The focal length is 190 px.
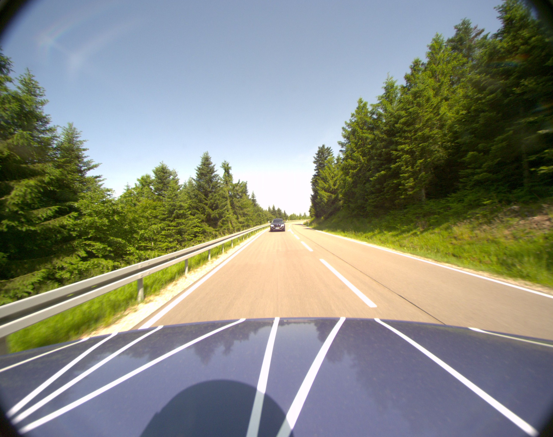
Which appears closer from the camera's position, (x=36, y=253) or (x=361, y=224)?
(x=36, y=253)

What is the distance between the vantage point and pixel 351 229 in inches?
793

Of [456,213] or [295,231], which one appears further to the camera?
[295,231]

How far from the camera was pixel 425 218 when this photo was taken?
12.8 meters

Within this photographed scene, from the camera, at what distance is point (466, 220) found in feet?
31.1

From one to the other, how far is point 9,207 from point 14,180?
9.26 ft

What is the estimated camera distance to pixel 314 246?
446 inches

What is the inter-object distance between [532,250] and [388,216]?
11.8 m

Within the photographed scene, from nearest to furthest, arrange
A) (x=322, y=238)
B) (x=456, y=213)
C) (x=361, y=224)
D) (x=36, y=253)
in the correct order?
(x=36, y=253) < (x=456, y=213) < (x=322, y=238) < (x=361, y=224)

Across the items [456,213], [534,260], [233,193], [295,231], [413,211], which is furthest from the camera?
[233,193]

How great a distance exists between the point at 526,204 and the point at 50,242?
23.1m

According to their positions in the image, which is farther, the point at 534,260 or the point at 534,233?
the point at 534,233

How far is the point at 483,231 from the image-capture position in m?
8.10

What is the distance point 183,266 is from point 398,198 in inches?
587

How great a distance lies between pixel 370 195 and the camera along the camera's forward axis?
19.6 meters

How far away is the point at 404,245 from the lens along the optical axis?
35.5 ft

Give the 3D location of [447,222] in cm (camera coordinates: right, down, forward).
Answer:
(908, 12, 1037)

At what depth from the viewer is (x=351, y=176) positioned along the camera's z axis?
20.9m

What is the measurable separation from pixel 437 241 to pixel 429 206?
4.49 metres

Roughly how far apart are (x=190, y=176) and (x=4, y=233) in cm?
2779

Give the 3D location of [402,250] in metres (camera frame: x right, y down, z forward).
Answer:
(6.10, 1.47, 9.46)

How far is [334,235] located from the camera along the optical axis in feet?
64.2

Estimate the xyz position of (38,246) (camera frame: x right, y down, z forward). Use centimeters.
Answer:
(-1069, 115, 868)
